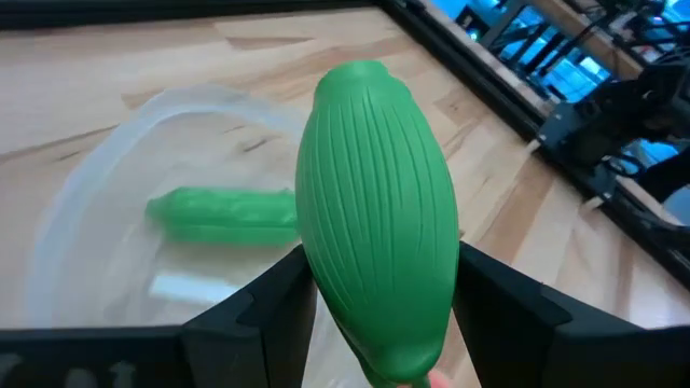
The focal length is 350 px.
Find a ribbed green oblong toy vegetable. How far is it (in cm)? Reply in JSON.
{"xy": [377, 211], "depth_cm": 7.7}
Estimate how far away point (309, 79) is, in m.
0.345
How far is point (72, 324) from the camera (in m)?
0.153
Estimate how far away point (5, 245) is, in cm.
16.0
